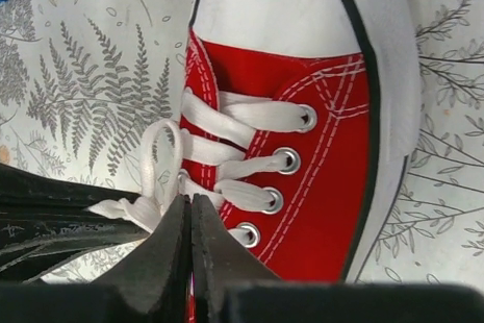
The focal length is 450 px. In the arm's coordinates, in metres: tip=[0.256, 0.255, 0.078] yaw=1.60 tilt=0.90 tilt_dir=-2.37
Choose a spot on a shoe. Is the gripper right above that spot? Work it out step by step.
Shoe: at (296, 135)
Spot straight below the gripper: (232, 186)
Offset right in the picture ≈ 0.020 m
Offset up in the picture ≈ 0.020 m
Picture right, in the arm's axes = (cos(yaw), sin(yaw)) = (cos(1.60), sin(1.60)) = (-0.029, 1.000)
Picture up, in the arm's axes = (-sin(yaw), cos(yaw)) = (-1.000, -0.029)
Move = offset right × picture right + offset up × picture up = 0.020 × (-0.029, 1.000) + 0.020 × (-1.000, -0.029) = (-0.021, 0.019) m
New position = tip + move = (0.256, 0.255) + (-0.021, 0.019) = (0.235, 0.274) m
Length of the move = √((-0.021)² + 0.019²) = 0.028 m
Lined up (within 0.02 m)? 0.028 ≥ 0.02, so no
